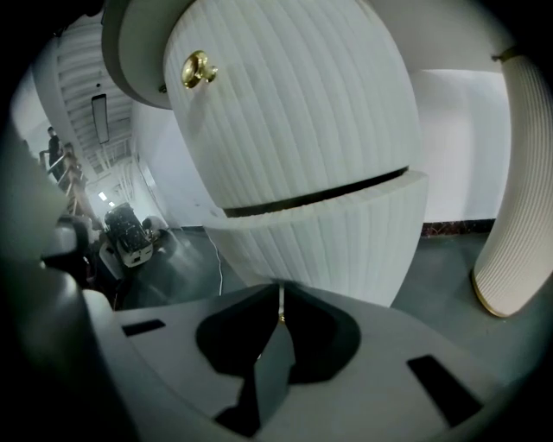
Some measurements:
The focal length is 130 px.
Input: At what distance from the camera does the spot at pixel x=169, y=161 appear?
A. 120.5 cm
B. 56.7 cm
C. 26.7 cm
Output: A
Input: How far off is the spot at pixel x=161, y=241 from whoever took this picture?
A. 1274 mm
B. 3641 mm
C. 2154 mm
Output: C
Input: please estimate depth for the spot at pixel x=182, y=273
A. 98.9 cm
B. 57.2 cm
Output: A
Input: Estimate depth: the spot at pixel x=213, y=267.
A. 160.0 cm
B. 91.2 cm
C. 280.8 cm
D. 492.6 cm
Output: B
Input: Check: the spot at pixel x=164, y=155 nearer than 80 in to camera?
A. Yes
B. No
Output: A
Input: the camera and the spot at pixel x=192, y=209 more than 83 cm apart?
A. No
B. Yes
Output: B
